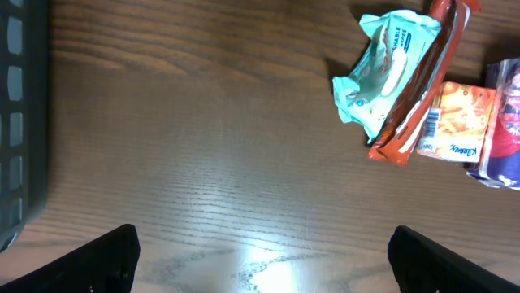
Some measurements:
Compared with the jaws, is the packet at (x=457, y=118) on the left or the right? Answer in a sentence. Compared with the jaws, the packet at (x=457, y=118) is off to the right.
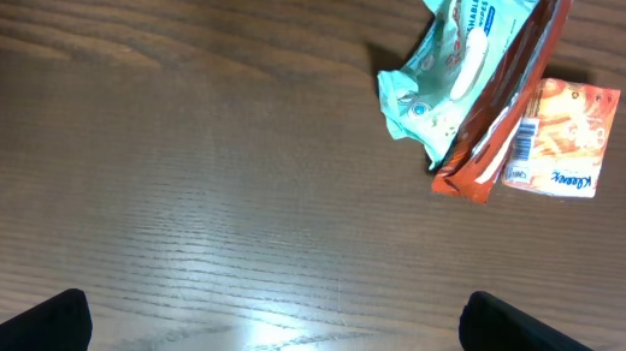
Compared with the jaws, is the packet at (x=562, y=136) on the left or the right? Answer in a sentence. Compared with the jaws, the packet at (x=562, y=136) is off to the right.
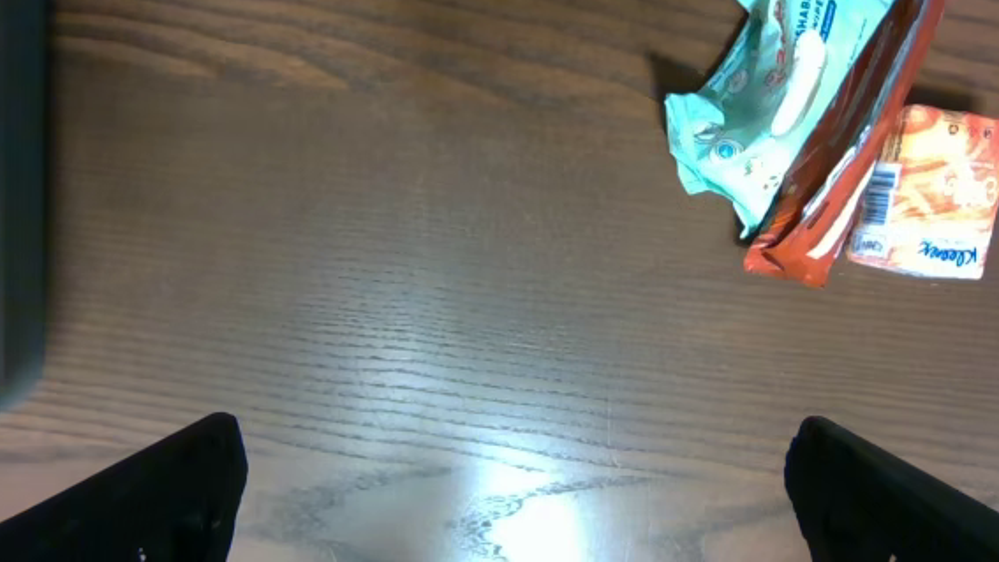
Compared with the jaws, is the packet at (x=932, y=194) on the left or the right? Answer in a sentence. Compared with the jaws, the packet at (x=932, y=194) is off to the right.
